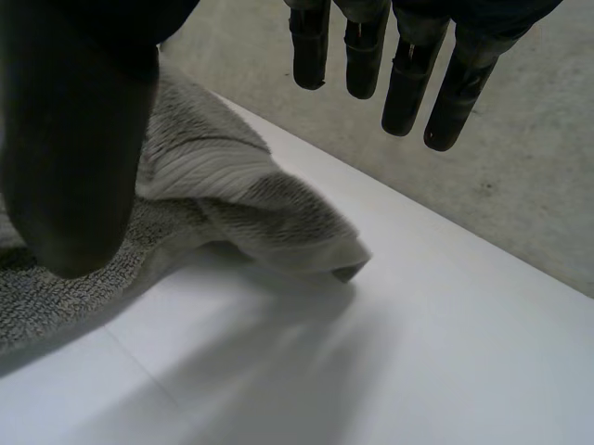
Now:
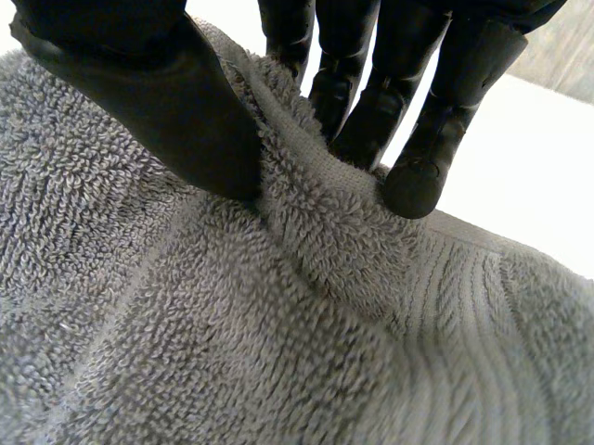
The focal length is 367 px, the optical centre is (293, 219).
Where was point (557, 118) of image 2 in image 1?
[351, 189]
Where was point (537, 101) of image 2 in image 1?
[340, 175]
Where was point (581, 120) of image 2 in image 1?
[370, 193]
